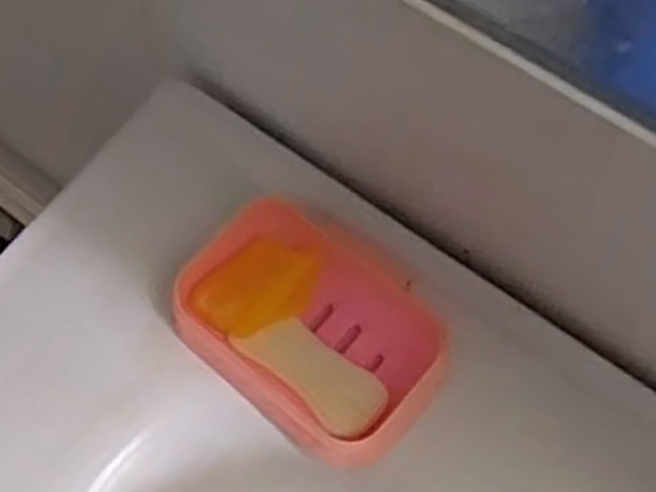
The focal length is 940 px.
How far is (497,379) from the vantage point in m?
0.451

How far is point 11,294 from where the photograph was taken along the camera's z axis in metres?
0.460

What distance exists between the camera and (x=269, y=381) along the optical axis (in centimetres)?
43.3

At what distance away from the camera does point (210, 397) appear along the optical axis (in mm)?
465

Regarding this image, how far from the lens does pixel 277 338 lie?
0.438m

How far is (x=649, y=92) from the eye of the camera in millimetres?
448

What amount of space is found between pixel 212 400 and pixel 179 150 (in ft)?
0.440

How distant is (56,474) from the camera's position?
44.4cm

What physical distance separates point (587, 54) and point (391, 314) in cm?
15.1

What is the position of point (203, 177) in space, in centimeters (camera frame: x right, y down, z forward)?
(-6.7, -3.5, 49.7)

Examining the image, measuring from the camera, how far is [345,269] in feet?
1.505

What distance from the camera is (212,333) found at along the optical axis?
0.436 m

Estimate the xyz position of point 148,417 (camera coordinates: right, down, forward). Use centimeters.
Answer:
(-8.9, 8.6, 45.8)

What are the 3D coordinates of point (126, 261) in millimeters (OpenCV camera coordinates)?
(-104, 8, 473)
